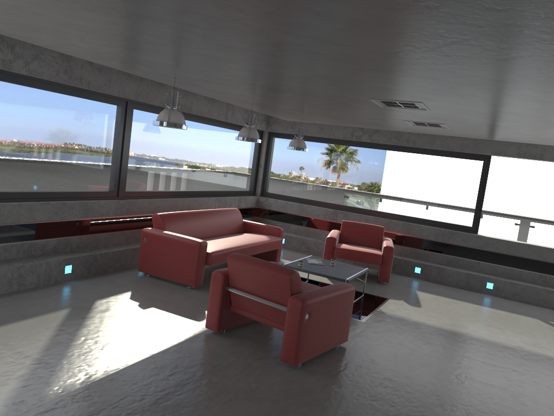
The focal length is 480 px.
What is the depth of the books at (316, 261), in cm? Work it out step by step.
Edges: (306, 260), (323, 262)
Real size ≈ 24.4 cm
Size in the image = √((323 - 306)² + (262 - 260)²) = 17 px
Distance = focal length × real size / size in the image = 480 × 24.4 / 17 = 688.9 cm
